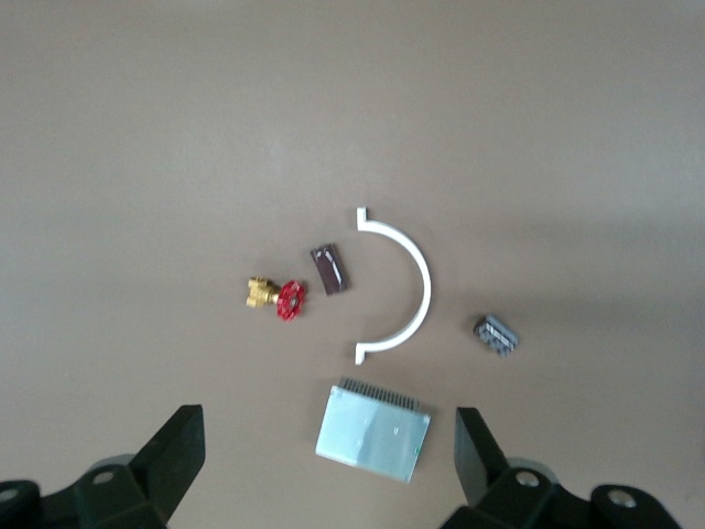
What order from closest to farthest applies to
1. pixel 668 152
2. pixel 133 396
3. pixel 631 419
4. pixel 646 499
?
pixel 646 499 → pixel 668 152 → pixel 631 419 → pixel 133 396

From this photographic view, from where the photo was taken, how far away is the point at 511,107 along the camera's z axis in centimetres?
49.3

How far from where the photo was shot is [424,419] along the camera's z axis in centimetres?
53.4

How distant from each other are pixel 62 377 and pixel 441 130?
651 millimetres

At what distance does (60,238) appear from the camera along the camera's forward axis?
1.974 ft

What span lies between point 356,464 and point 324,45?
1.729 ft

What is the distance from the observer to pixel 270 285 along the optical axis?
560 millimetres

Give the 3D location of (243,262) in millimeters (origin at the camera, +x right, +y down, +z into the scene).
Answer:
(-149, -8, 570)

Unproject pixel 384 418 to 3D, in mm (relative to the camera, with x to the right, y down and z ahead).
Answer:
(37, 189, 540)

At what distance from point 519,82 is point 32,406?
0.827 meters

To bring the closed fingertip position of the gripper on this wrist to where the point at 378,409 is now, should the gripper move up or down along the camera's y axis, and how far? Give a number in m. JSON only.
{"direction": "down", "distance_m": 0.115}

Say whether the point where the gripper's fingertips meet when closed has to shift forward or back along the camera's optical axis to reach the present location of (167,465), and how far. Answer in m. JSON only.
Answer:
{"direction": "back", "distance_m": 0.041}

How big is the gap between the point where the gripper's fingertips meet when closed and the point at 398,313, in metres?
0.394

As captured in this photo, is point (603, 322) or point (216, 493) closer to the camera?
point (603, 322)

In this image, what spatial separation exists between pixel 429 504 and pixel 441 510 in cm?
1.9

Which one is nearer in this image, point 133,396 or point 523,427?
point 523,427

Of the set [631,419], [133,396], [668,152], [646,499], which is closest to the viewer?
[646,499]

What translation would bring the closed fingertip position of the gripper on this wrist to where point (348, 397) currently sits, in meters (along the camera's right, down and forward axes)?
(0.001, 0.101, 0.378)

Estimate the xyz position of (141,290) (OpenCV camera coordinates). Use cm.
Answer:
(-30.2, 3.0, 59.8)

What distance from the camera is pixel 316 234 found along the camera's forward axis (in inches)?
21.64

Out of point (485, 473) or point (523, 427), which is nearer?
point (485, 473)

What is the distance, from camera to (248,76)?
0.528 m

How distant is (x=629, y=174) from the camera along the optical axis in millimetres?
488

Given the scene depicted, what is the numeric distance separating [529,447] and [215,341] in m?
0.447

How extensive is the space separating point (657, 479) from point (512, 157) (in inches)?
17.77

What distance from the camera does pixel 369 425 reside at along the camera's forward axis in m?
0.545

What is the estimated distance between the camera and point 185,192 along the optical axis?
0.564 m
